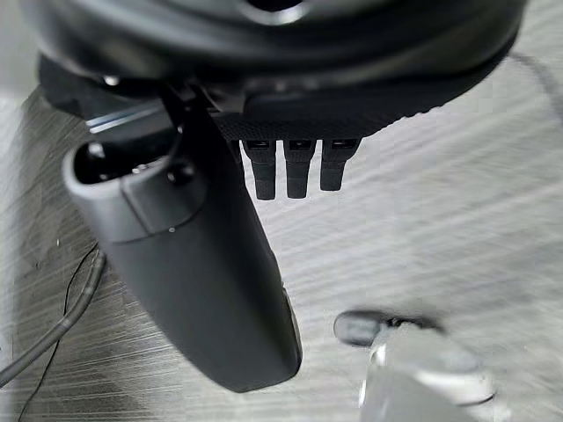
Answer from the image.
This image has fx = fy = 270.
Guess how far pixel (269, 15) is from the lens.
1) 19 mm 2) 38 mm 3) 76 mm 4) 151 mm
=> 2
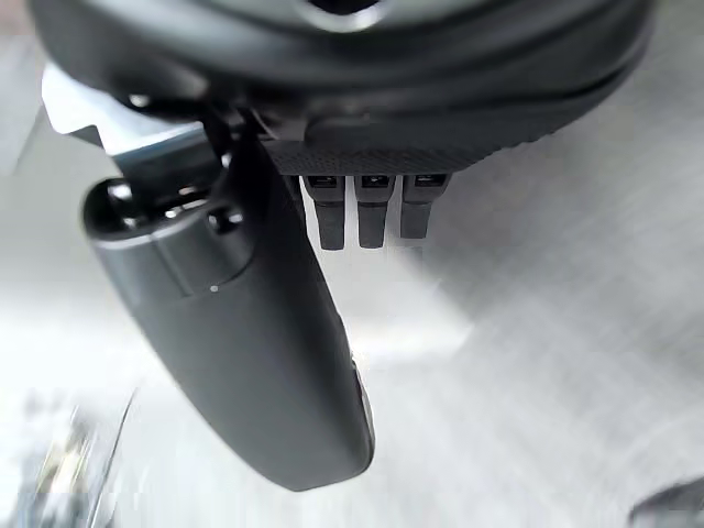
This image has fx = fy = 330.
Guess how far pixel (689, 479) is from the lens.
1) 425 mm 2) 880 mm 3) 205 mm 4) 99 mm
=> 1
